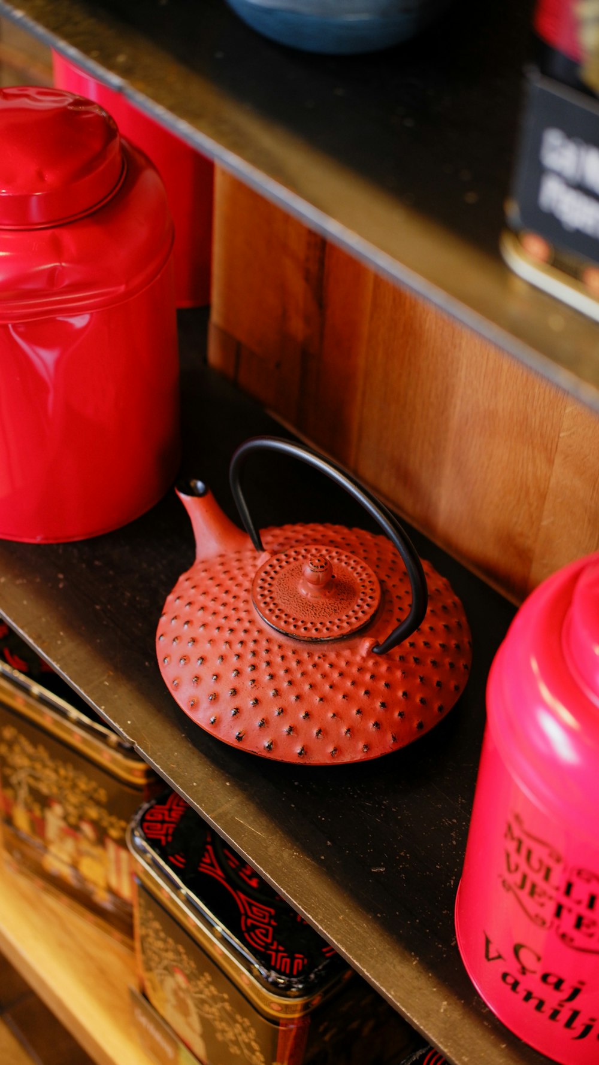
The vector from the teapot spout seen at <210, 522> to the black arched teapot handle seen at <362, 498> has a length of 0.116 m.
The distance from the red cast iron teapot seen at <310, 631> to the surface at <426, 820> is 0.106 m.
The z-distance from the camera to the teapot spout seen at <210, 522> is 0.854 m.
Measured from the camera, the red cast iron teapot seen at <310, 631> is 0.785 m away.
